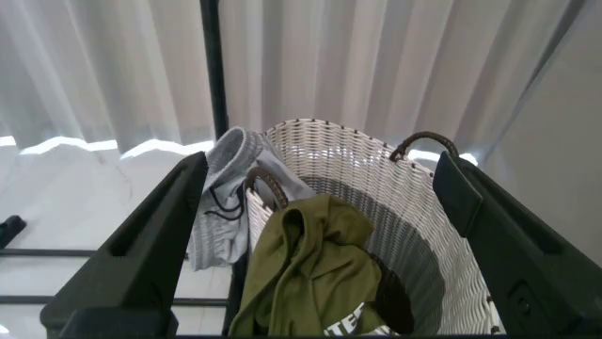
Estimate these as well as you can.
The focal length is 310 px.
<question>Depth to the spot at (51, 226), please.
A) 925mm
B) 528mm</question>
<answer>A</answer>
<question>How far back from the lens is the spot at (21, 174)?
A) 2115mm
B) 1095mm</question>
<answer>B</answer>
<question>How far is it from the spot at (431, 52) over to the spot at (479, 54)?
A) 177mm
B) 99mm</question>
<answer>A</answer>
